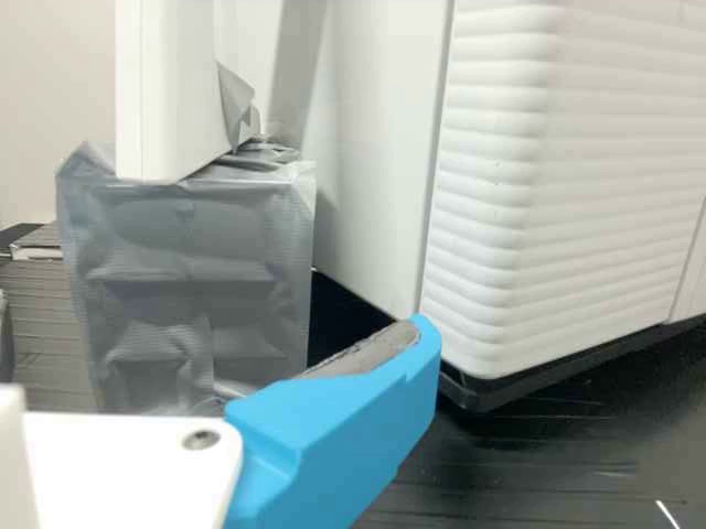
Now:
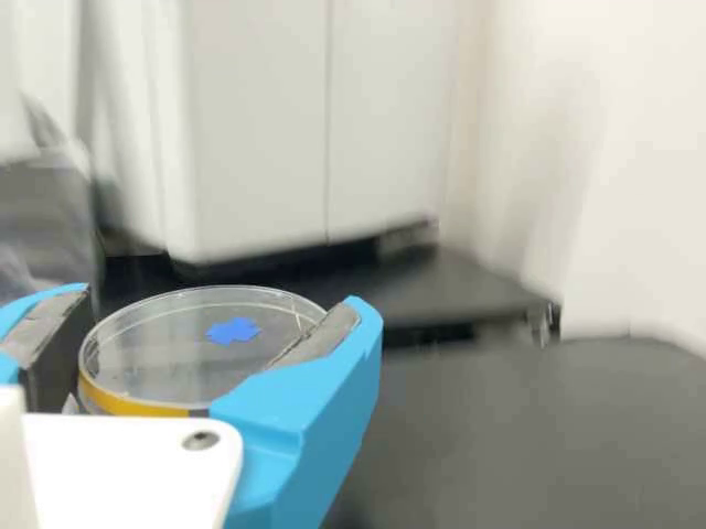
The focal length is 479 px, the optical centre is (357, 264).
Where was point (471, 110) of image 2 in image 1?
out of view
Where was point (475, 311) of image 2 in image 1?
out of view
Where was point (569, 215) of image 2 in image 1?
out of view
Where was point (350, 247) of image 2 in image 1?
[683, 330]
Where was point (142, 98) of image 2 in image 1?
[417, 75]
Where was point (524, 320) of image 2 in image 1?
out of view
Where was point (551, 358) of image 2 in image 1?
out of view
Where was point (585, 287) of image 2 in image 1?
out of view
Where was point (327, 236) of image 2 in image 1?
[670, 321]
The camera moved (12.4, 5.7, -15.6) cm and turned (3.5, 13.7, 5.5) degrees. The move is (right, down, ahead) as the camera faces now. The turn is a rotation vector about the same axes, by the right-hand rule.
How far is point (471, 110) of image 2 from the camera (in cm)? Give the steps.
Same point in image 1: out of view, so can't triangulate
Estimated depth ≈ 54.5 cm
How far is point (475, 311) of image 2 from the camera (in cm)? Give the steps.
Same point in image 1: out of view, so can't triangulate
Estimated depth ≈ 36.2 cm
